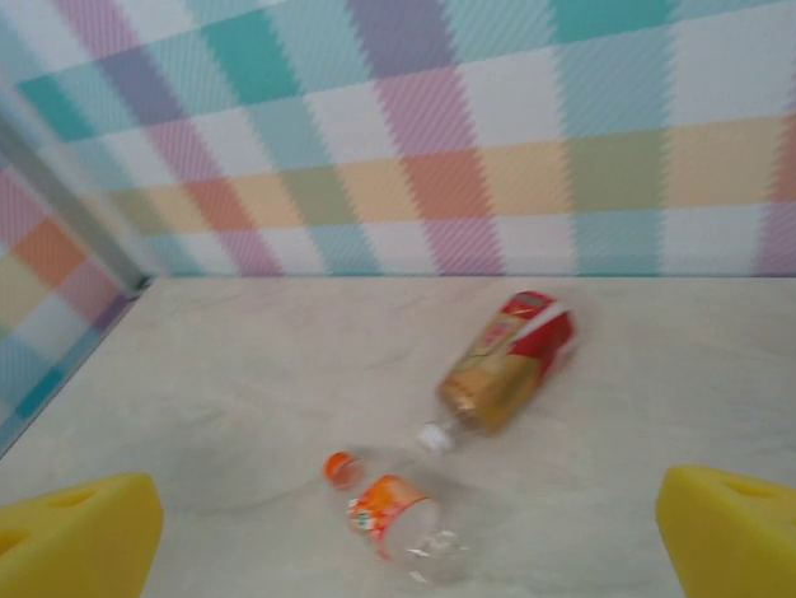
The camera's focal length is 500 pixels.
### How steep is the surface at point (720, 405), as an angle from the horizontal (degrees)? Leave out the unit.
0

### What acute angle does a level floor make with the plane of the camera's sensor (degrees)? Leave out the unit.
49

